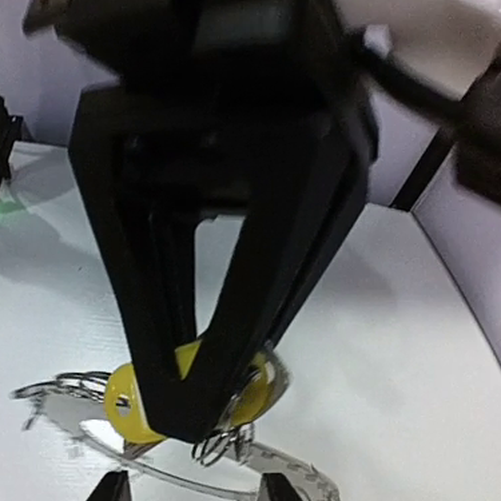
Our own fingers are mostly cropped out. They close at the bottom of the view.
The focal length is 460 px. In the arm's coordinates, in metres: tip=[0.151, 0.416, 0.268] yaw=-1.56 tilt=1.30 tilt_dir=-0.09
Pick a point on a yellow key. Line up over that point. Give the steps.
Yellow key: pixel (130, 401)
Going straight down, the gripper lands: below the picture
Error right in the picture ≈ -0.015 m
Error up in the picture ≈ 0.025 m
Picture right, in the arm's axes = (cos(yaw), sin(yaw)) = (cos(-1.56), sin(-1.56)) = (0.011, -1.000)
Picture up, in the arm's axes = (-sin(yaw), cos(yaw)) = (1.000, 0.011)
Move = error right × picture right + error up × picture up = -0.015 × (0.011, -1.000) + 0.025 × (1.000, 0.011) = (0.025, 0.015) m
Goal = tip + move = (0.151, 0.416) + (0.025, 0.015) = (0.176, 0.431) m
Distance to move = √(0.025² + 0.015²) = 0.029 m
Already lined up (within 0.02 m)? 0.029 ≥ 0.02, so no
